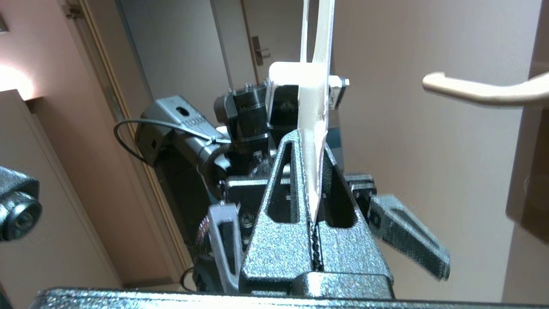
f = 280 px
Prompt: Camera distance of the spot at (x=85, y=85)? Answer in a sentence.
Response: It's roughly 1.071 meters from the lens.

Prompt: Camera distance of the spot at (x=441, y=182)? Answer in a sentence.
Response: It's roughly 0.473 meters from the lens.

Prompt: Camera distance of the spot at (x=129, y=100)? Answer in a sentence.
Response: It's roughly 1.191 meters from the lens.

